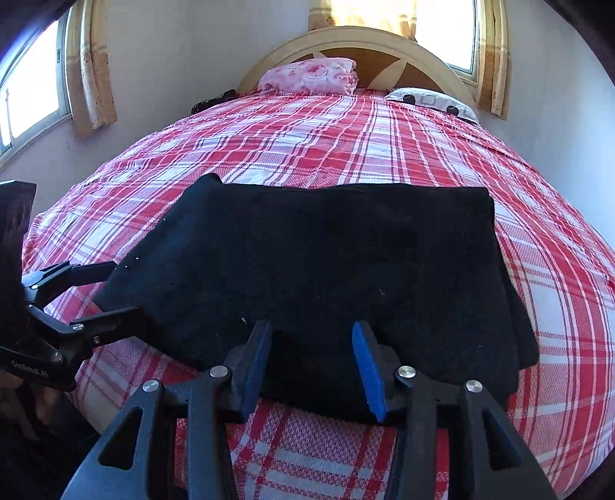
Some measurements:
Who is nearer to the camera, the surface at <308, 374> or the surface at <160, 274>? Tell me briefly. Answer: The closer one is the surface at <308, 374>.
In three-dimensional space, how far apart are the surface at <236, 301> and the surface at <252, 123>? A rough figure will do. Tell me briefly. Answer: It comes to 21 inches.
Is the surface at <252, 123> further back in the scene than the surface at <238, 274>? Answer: yes
